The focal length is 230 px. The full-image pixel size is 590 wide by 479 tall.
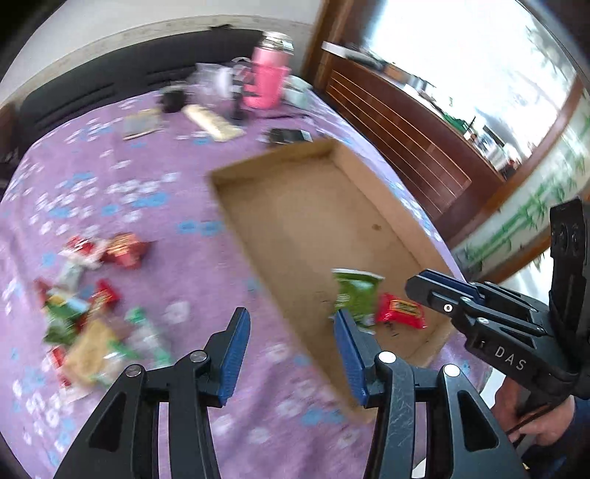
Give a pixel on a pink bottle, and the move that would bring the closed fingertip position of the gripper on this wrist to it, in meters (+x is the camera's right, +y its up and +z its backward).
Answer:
(267, 79), offset (-0.049, 0.389, -0.226)

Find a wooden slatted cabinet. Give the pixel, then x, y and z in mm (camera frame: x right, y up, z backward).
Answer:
(398,121), at (465, 580, -786)

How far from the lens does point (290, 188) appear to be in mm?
288

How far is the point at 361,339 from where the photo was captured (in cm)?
8.7

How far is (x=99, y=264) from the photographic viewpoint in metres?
0.195

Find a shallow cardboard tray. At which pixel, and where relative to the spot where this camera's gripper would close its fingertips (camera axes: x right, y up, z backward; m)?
(379, 191), offset (0.124, 0.123, -0.162)

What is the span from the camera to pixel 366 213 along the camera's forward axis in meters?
0.298

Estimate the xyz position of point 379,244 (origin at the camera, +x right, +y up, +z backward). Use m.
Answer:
(0.113, 0.012, -0.277)

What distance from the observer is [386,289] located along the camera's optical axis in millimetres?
250

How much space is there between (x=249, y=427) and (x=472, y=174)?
97.3 cm

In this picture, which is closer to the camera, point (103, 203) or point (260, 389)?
point (260, 389)

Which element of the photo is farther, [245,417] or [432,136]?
[432,136]

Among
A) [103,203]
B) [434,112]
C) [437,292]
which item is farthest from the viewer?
[434,112]

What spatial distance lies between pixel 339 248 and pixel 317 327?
0.096 m

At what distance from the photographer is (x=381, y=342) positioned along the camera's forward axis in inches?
8.64

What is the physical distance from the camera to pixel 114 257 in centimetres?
18.4

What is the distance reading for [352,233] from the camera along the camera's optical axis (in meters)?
0.276

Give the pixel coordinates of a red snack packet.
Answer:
(399,311)

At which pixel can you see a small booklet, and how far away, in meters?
[142,123], 0.331 meters

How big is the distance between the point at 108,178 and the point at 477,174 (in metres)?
1.059

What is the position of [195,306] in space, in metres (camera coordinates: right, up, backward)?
(-0.095, -0.052, -0.207)

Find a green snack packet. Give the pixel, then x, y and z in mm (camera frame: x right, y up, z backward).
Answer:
(351, 294), at (58, -40, -212)

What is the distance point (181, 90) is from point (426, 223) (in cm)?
55.8
